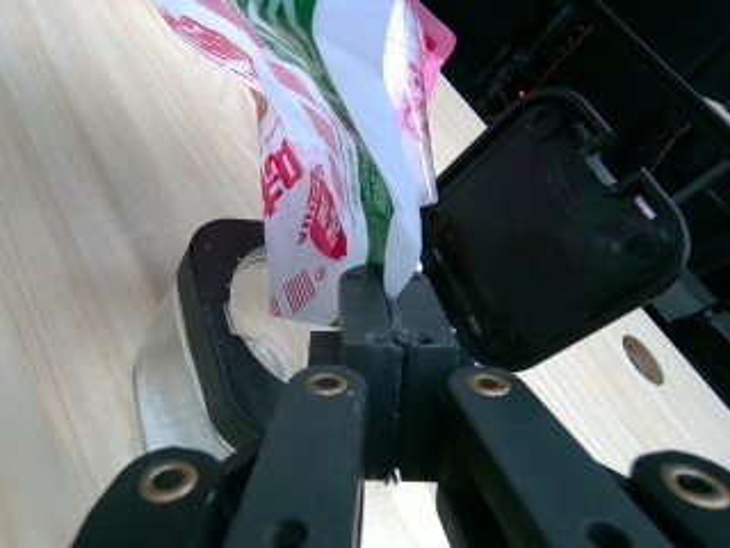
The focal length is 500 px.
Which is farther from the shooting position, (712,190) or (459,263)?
(712,190)

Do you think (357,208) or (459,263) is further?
(459,263)

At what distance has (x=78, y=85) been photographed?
269 mm

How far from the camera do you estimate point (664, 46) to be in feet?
4.74

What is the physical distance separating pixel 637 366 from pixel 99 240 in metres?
0.43

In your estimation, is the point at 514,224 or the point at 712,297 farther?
the point at 712,297

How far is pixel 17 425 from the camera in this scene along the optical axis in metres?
0.16

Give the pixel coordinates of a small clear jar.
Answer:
(197, 343)

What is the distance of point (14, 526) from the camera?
0.15 m

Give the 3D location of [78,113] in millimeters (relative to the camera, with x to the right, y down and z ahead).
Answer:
(-154, -87, 257)

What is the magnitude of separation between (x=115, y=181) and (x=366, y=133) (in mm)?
203

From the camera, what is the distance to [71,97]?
0.857 feet

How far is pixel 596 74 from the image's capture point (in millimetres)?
1739

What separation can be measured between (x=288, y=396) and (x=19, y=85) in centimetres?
27.0

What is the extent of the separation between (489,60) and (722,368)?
1044 mm

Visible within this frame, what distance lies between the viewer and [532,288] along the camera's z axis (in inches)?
6.12

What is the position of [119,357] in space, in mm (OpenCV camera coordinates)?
(-99, 34, 194)

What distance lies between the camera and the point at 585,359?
15.70 inches
